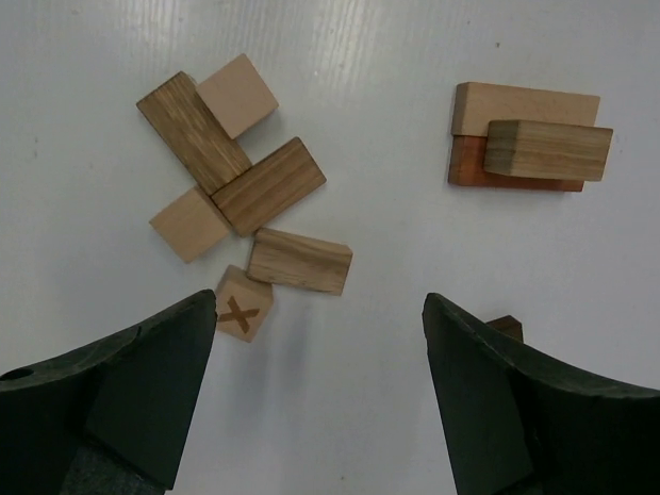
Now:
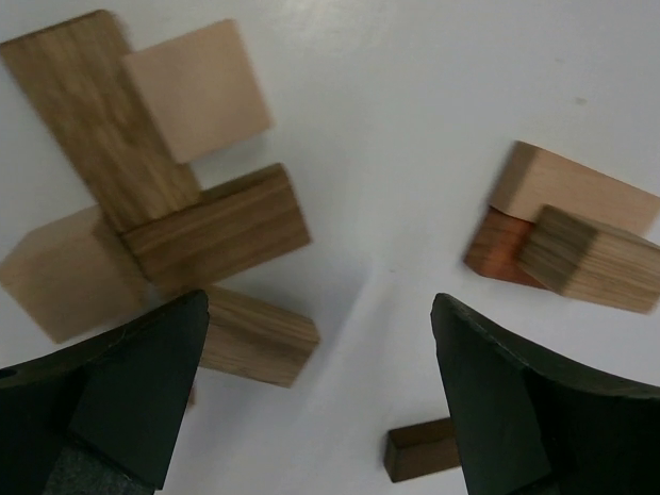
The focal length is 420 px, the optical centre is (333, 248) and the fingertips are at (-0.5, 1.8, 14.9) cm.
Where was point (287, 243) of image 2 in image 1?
[311, 184]
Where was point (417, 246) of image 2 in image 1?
[408, 176]
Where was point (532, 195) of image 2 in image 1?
[477, 116]
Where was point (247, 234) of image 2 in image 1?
[283, 181]
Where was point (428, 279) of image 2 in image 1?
[425, 200]
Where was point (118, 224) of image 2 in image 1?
[208, 189]
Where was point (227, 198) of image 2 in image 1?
[266, 160]
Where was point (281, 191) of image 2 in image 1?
[298, 148]
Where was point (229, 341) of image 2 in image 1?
[289, 260]
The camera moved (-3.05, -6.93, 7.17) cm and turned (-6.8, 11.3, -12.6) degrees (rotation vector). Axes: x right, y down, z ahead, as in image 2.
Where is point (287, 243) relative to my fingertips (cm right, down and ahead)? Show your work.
Same point in image 1: (311, 184)
Lens distortion: small
Corrected for the turn = (311, 184) rotated by (6.8, -11.3, 12.6) degrees = (246, 117)
Shift in y = 117 - 243 = -126 px
Pixels from centre = 117 - 248 = -131 px
Depth = (focal length · move down - pixels from centre · move ahead) / shift = (420 · (-6.93) - (-131) · 7.17) / (-126) = (-2910.6 - (-939.27)) / (-126) = -1971.33 / (-126) = 15.6 cm
Right of the camera = (x - centre x) · depth / focal length = (287 - 333) · 15.6 / 420 = -1.7 cm
Down from the camera = (y - centre y) · depth / focal length = (243 - 248) · 15.6 / 420 = -0.2 cm
Offset = (right, down, depth) - fingertips = (-1.7, -0.2, 15.6) - (-0.5, 1.8, 14.9) = (-1.2, -2.0, 0.7) cm
Would closing now pinch that exact spot? no
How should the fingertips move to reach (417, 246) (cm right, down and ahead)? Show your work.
Same point in image 1: (408, 176)
Lens distortion: small
Corrected for the turn = (408, 176) rotated by (6.8, -11.3, 12.6) degrees = (345, 135)
Shift in y = 135 - 246 = -111 px
Pixels from centre = 135 - 248 = -113 px
Depth = (focal length · move down - pixels from centre · move ahead) / shift = (420 · (-6.93) - (-113) · 7.17) / (-111) = (-2910.6 - (-810.21)) / (-111) = -2100.39 / (-111) = 18.9 cm
Right of the camera = (x - centre x) · depth / focal length = (417 - 333) · 18.9 / 420 = 3.8 cm
Down from the camera = (y - centre y) · depth / focal length = (246 - 248) · 18.9 / 420 = -0.1 cm
Offset = (right, down, depth) - fingertips = (3.8, -0.1, 18.9) - (-0.5, 1.8, 14.9) = (4.3, -1.9, 4.0) cm
Would closing now pinch that exact spot? no
